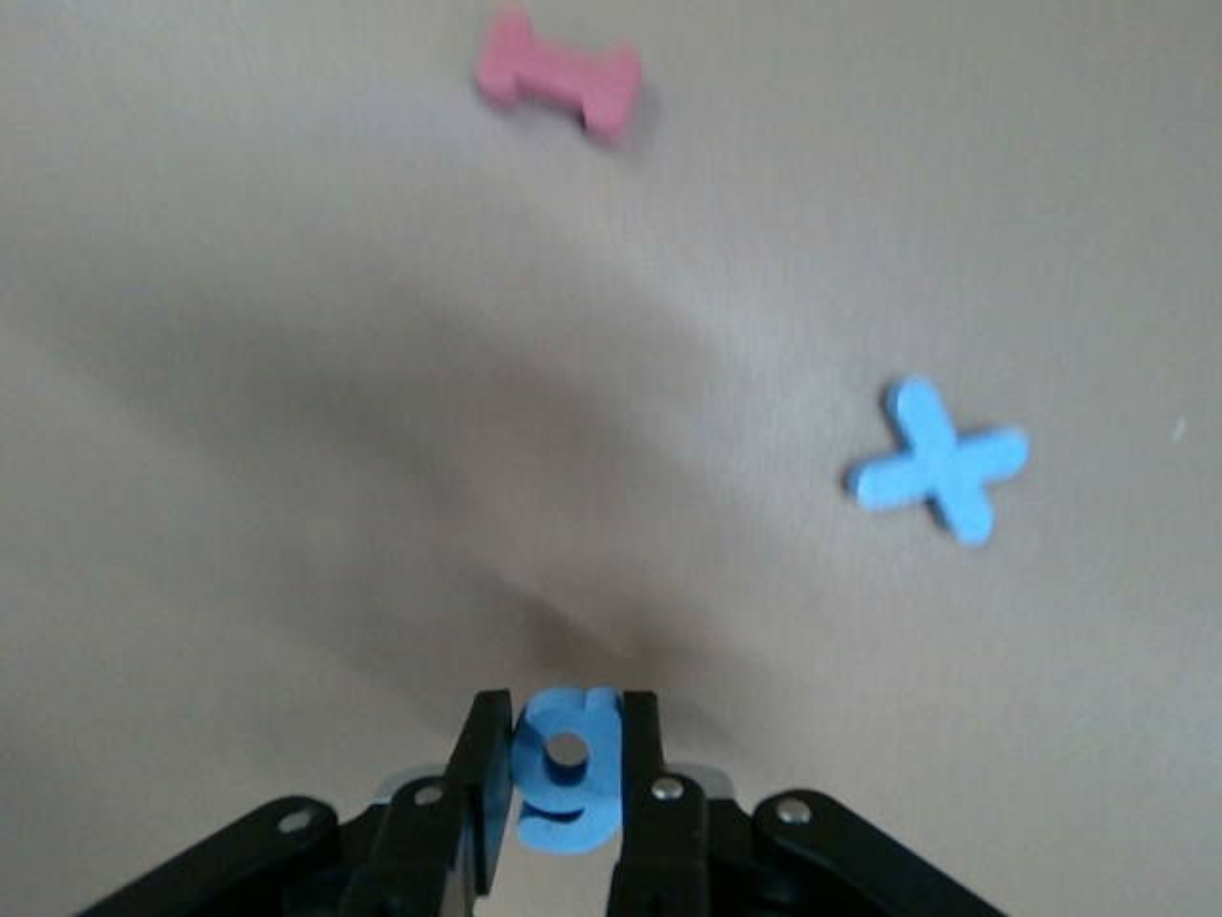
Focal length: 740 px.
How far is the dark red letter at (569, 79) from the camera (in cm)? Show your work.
Real span ≈ 3.2 cm
Edges: (481, 50), (637, 102)
Apparent span = √((637 - 481)² + (102 - 50)²) = 164 px
Depth = focal length · real span / apparent span = 740 · 3.2 / 164 = 14.4 cm
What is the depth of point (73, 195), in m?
0.152
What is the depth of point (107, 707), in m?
0.166
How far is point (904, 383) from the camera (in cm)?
15.5
